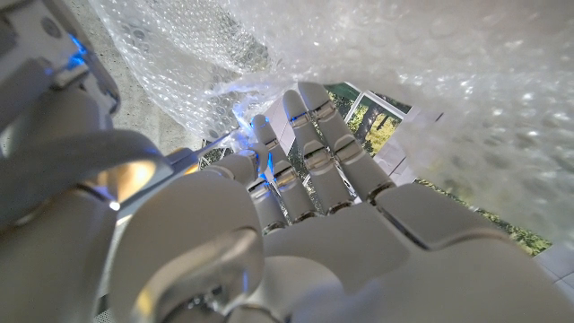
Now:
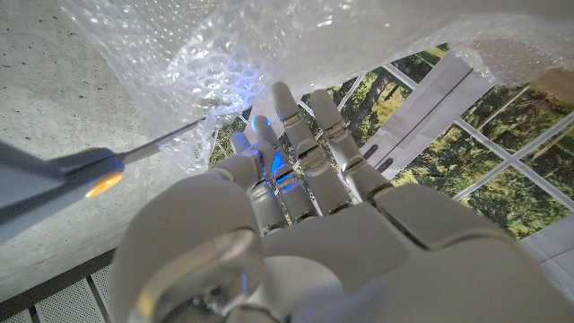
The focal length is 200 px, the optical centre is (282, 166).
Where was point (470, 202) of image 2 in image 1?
hidden
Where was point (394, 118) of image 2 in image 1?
[387, 146]
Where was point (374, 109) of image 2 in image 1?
[368, 139]
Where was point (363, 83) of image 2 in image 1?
[355, 115]
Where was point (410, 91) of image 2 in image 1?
[399, 120]
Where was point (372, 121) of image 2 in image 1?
[367, 149]
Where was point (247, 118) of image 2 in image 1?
hidden
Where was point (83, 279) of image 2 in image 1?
out of view
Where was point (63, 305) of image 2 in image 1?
out of view
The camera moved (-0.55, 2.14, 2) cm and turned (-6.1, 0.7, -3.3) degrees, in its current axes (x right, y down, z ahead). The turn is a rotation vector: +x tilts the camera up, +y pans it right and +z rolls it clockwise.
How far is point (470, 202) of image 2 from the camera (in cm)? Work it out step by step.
Match in image 1: hidden, so can't triangulate
Depth: about 42.3 cm
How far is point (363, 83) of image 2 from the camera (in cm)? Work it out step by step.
Match in image 1: (355, 115)
Lens distortion: small, but non-square pixels can throw off triangulation
Depth: about 50.9 cm
